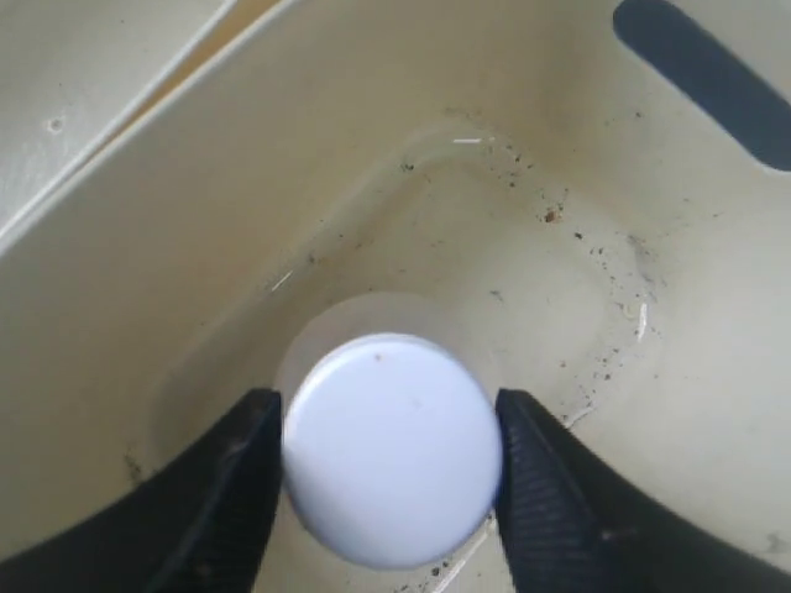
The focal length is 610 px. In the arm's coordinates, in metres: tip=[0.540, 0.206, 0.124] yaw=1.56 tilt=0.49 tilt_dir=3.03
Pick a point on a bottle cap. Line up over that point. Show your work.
Bottle cap: at (393, 446)
Where the gripper would land: (391, 433)
Offset right in the image ≈ 0.000 m
Offset up in the image ≈ 0.001 m
Image right, in the arm's axes = (cos(yaw), sin(yaw)) = (cos(1.56), sin(1.56)) = (0.011, 1.000)
Image up, in the arm's axes = (-sin(yaw), cos(yaw)) = (-1.000, 0.011)
Move = offset right × image right + offset up × image up = 0.000 × (0.011, 1.000) + 0.001 × (-1.000, 0.011) = (-0.001, 0.000) m
Goal = tip + move = (0.540, 0.206) + (-0.001, 0.000) = (0.539, 0.206) m
Distance to move = √((-0.001)² + 0.000²) = 0.001 m
Lined up before moving (within 0.02 m)? 0.001 < 0.02, so yes
